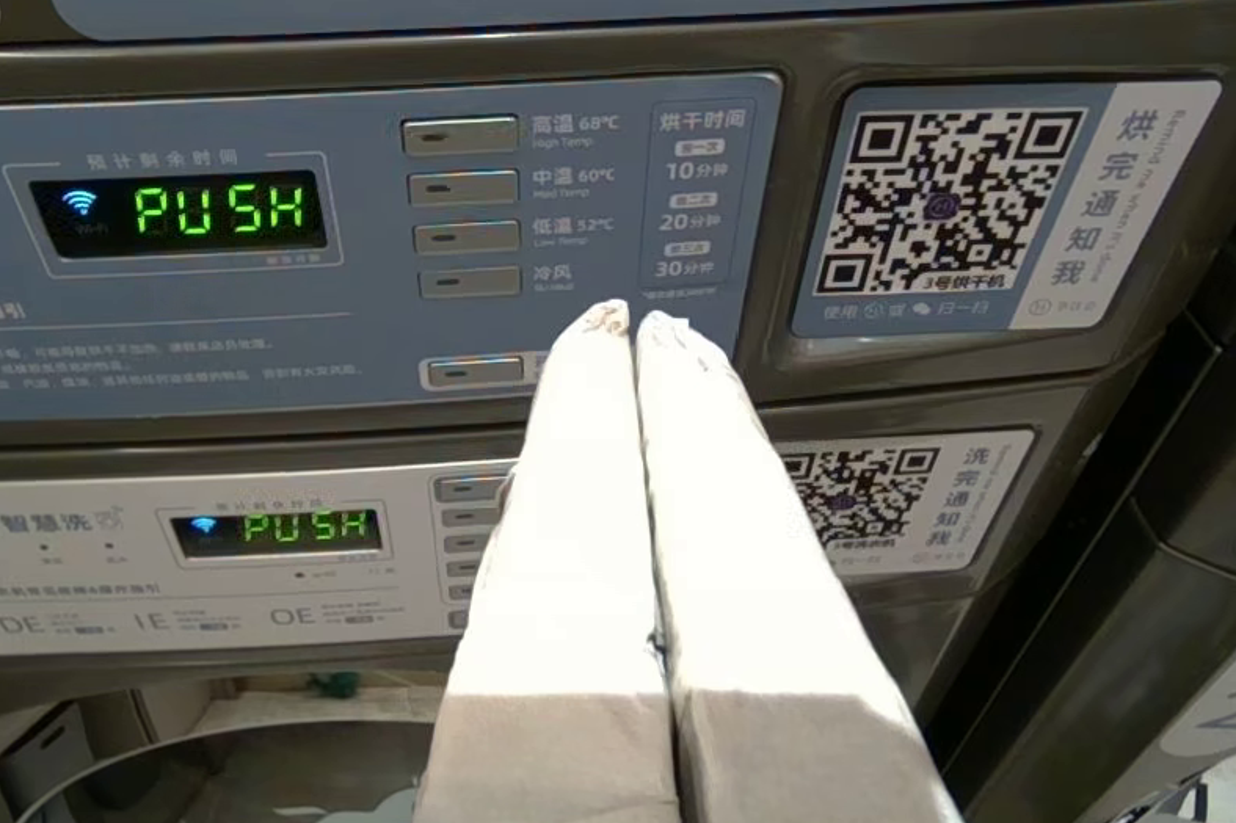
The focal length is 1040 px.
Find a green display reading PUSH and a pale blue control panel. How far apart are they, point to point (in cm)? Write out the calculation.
Green display reading PUSH: pixel (221, 210), depth: about 25.5 cm
Pale blue control panel: pixel (5, 261), depth: about 26.3 cm
Gap across the image: about 5.9 cm
Depth gap = 26.3 - 25.5 = 0.8 cm
Distance = sqrt(gap across the image^2 + depth gap^2) = sqrt(5.9^2 + 0.8^2) = 6.0 cm
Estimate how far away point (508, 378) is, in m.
0.305
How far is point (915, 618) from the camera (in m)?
0.452
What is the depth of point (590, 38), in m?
0.229
